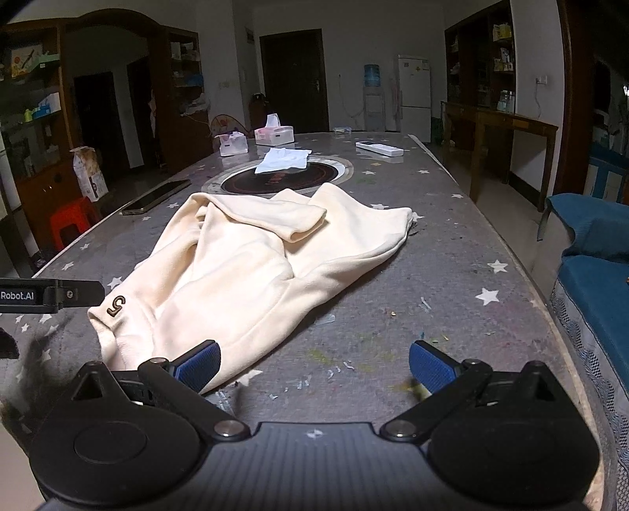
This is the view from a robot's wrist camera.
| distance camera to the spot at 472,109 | 1.65 m |
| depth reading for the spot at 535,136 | 1.81 m |
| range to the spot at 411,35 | 3.31 m |
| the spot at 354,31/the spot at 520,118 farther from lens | The spot at 354,31 |
